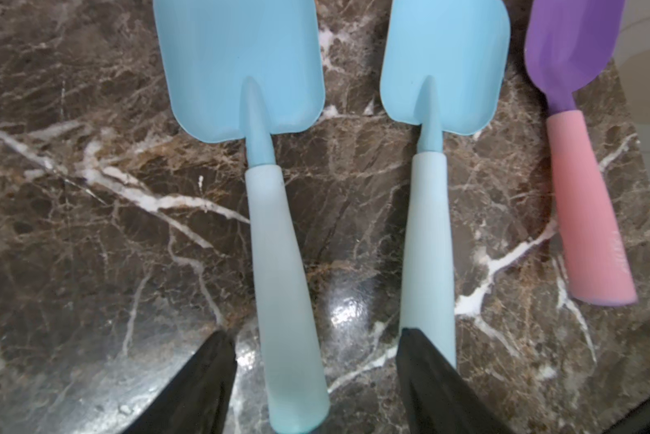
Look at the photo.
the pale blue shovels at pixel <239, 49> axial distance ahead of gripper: 79 mm.
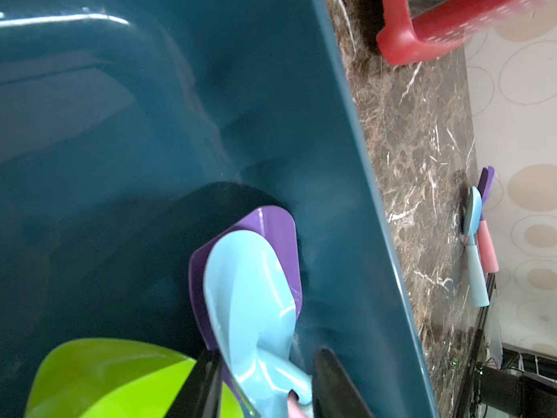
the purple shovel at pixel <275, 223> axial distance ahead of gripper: 53 mm.
